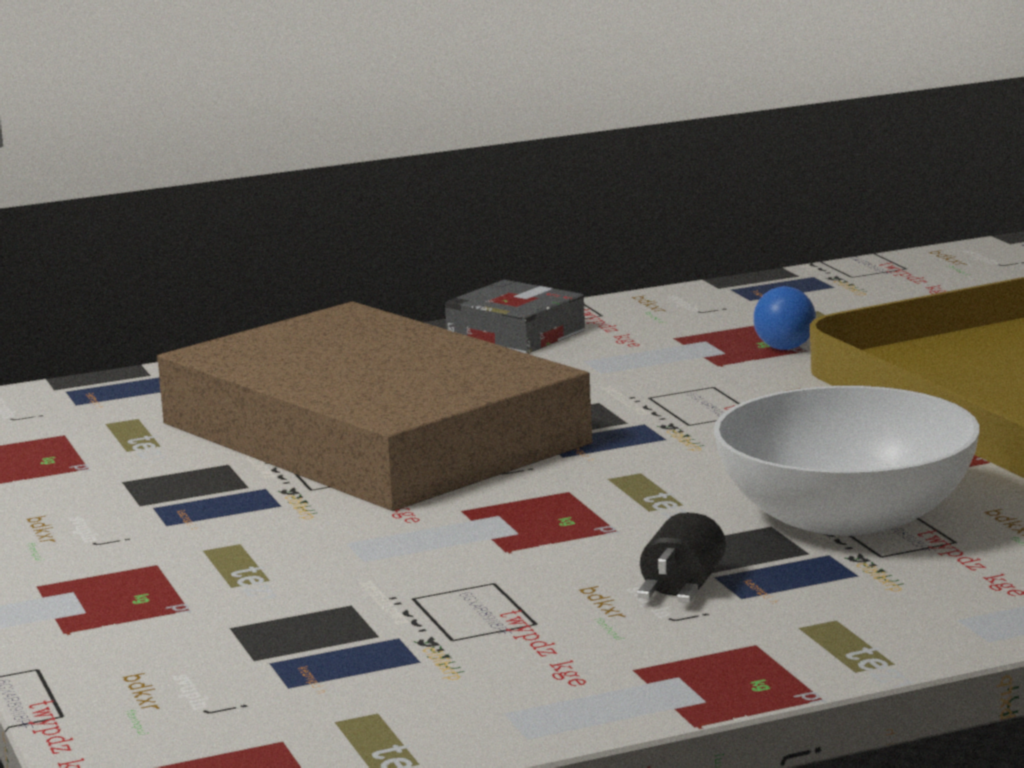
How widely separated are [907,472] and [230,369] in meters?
0.458

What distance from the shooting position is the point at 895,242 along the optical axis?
5513 millimetres

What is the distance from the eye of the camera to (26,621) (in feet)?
4.539

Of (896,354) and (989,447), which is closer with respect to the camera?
(989,447)

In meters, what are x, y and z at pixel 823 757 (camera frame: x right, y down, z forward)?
(0.149, 0.179, 1.251)

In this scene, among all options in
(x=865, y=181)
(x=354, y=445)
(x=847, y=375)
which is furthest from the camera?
(x=865, y=181)

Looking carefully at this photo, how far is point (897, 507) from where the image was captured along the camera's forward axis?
1411mm

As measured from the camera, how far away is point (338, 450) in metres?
1.541

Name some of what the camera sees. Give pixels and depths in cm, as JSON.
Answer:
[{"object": "box", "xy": [517, 315], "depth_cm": 179.0}, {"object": "charger", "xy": [681, 556], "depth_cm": 136.7}]

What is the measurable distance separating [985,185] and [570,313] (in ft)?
14.010

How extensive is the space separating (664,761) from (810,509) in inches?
9.49

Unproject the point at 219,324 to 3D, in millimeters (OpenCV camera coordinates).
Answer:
(-578, -118, 5153)

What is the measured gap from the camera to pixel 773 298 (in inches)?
69.32

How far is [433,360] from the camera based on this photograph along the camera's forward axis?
5.359 feet

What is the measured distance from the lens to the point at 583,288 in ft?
17.334

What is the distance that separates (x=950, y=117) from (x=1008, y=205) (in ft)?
2.987

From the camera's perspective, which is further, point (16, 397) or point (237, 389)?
point (16, 397)

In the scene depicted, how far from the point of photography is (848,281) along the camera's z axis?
1.931 m
